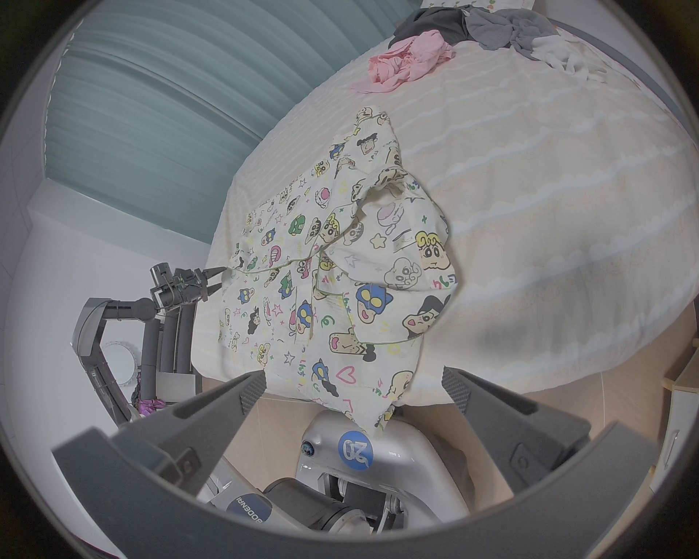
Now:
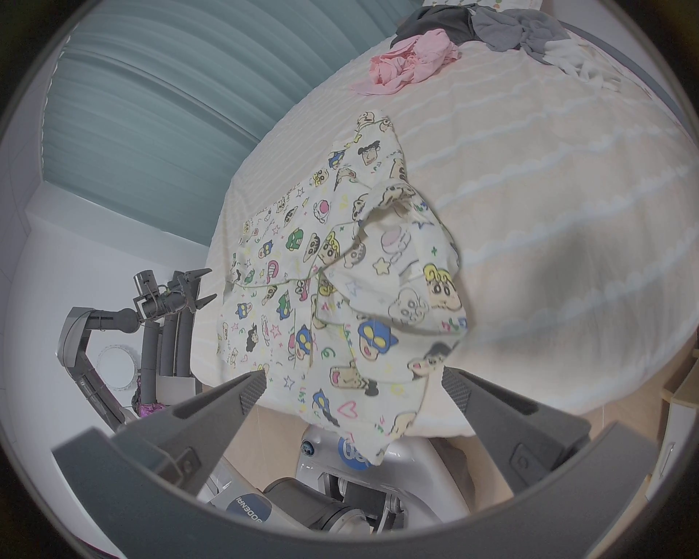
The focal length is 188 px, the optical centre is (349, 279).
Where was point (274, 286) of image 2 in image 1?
[276, 269]
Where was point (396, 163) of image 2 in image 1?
[392, 151]
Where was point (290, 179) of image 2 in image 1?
[293, 172]
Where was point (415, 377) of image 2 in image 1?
[410, 335]
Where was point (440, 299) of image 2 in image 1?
[431, 261]
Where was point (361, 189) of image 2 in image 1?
[359, 175]
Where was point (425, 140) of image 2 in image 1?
[418, 131]
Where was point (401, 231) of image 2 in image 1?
[395, 206]
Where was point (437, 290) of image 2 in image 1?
[428, 254]
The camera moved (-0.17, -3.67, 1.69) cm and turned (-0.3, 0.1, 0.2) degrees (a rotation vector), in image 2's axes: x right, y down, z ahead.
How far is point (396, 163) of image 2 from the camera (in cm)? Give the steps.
Match in image 1: (392, 151)
Lens distortion: too large to triangulate
Estimated depth ≈ 22.9 cm
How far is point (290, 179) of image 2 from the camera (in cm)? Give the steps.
Match in image 1: (293, 172)
Lens distortion: too large to triangulate
Estimated depth ≈ 48.1 cm
